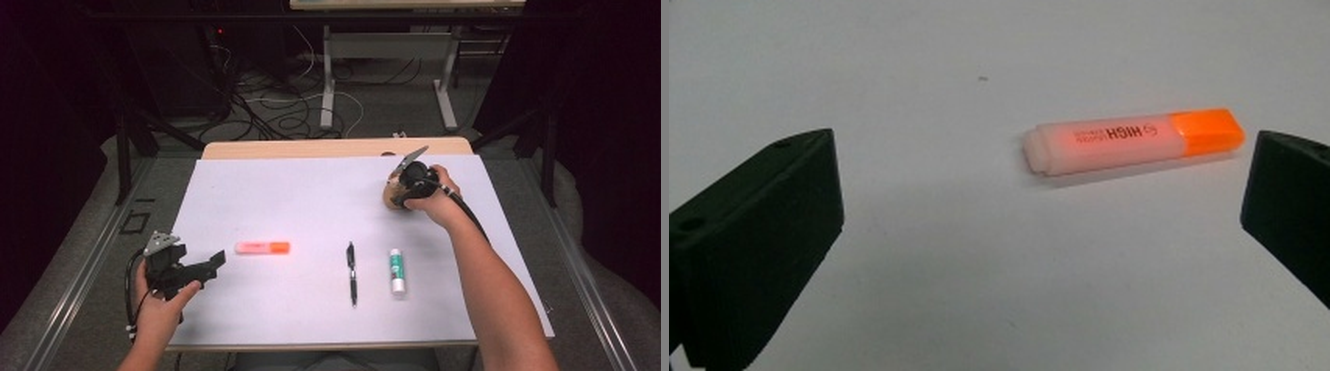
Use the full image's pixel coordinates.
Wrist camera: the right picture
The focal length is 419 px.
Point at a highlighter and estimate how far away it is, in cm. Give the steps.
Pixel: (1136, 140)
Opposite edges: (1130, 118), (1136, 163)
Span in the image = sqrt((1136 - 1130)^2 + (163 - 118)^2) = 45 px
Actual span ≈ 2.3 cm
Depth = focal length * actual span / span in the image = 419 * 2.3 / 45 = 21.4 cm
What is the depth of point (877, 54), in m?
0.222
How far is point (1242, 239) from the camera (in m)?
0.198
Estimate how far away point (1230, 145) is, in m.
0.222
